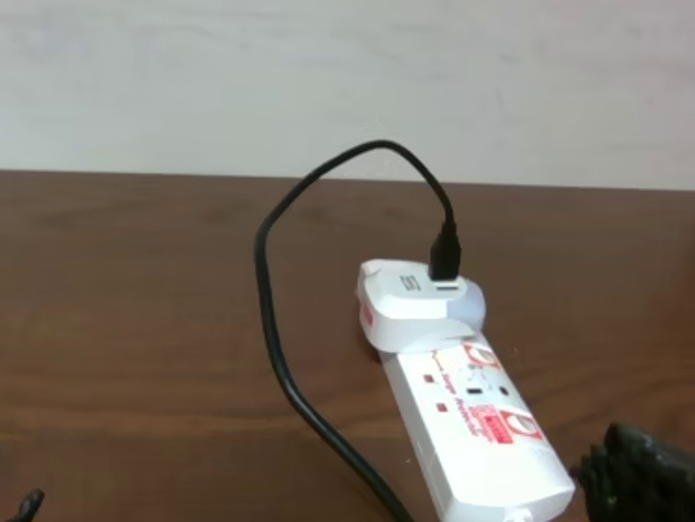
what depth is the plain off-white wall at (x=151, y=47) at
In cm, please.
53.6 centimetres

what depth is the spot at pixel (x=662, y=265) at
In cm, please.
54.9 centimetres

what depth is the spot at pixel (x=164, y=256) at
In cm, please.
46.4 centimetres

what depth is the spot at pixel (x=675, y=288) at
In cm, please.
51.9 centimetres

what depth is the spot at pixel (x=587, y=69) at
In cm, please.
62.9 centimetres

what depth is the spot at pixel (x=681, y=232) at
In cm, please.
61.7 centimetres

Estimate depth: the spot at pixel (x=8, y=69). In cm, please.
51.9 centimetres

